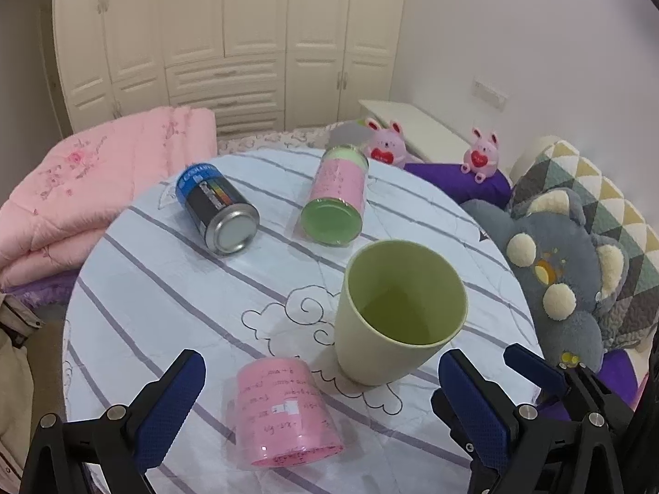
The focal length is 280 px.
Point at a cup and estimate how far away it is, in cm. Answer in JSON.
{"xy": [404, 298], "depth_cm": 20.9}
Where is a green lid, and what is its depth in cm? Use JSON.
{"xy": [332, 221], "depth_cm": 29.6}
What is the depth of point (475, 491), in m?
0.077
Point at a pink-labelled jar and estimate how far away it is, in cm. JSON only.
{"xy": [284, 419], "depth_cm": 14.5}
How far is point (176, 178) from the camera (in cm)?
39.5
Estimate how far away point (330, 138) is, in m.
1.271
